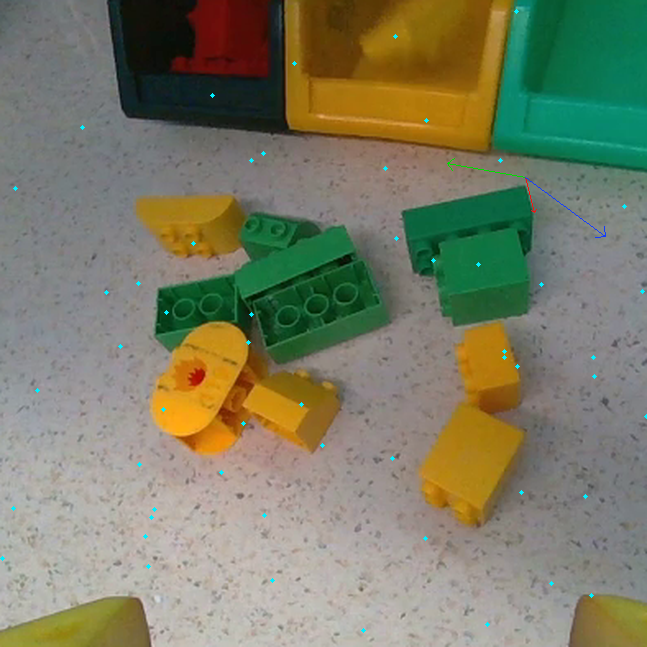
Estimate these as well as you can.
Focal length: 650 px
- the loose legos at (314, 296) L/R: Left
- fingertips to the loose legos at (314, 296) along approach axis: 25.1 centimeters
